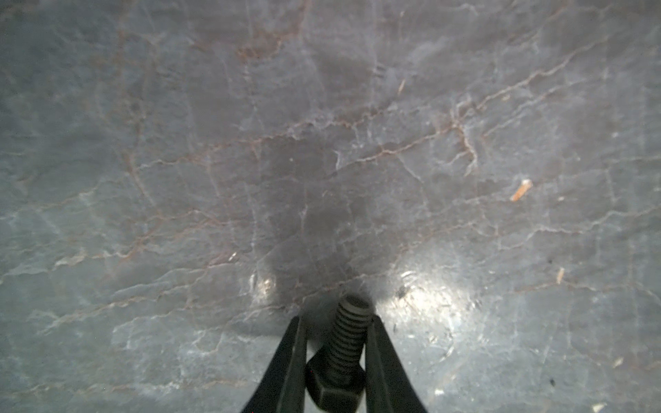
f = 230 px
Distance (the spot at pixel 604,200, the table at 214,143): 14.5cm
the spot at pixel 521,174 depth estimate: 8.4cm
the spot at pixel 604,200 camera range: 8.7cm
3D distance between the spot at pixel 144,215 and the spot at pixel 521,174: 14.0cm
